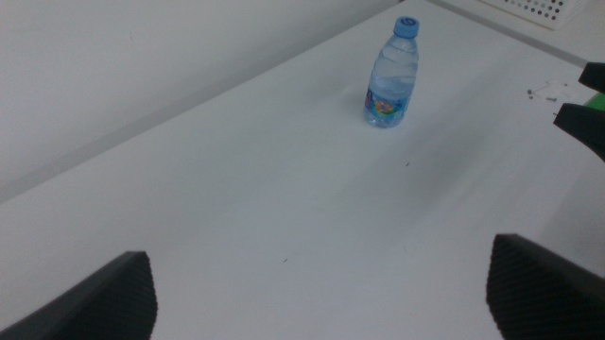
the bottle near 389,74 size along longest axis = 0.168 meters
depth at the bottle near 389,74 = 0.591 meters
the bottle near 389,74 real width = 0.061 meters
